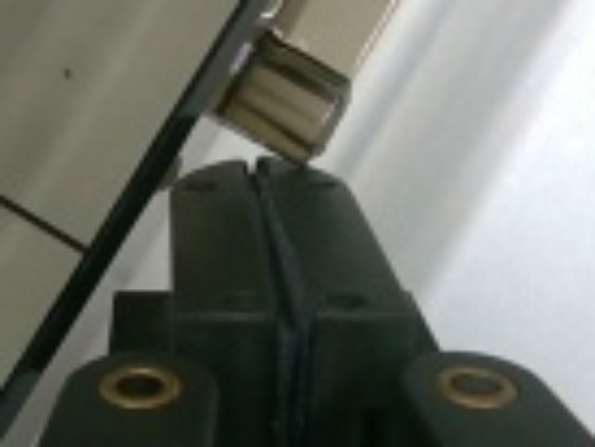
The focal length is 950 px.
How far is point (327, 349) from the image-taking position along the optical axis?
0.083 m

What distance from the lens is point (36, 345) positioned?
5.36 inches

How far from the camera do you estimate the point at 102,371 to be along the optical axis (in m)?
0.078

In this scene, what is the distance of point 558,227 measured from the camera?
0.143 m

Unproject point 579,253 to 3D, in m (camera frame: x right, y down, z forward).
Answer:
(0.040, 0.005, 0.142)

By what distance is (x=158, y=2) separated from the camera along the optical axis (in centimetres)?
14.6

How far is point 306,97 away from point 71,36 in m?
0.065

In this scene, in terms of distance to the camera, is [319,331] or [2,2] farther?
[2,2]

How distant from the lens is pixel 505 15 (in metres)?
0.148

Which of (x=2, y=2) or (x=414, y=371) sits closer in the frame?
(x=414, y=371)

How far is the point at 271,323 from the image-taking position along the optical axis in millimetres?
83

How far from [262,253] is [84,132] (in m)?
0.057

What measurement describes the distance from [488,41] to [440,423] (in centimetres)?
8.6

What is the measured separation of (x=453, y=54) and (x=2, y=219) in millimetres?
72

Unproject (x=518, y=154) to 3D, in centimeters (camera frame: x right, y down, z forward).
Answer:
(3.2, -1.0, 14.4)

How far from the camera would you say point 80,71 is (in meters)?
0.144

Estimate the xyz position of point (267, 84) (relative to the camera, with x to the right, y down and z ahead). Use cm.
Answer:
(-0.3, -1.4, 9.4)

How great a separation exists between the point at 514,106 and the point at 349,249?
59 millimetres

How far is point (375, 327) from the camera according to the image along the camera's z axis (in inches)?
3.29

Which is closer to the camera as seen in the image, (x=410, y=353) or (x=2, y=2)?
(x=410, y=353)

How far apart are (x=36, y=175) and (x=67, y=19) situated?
0.025 meters
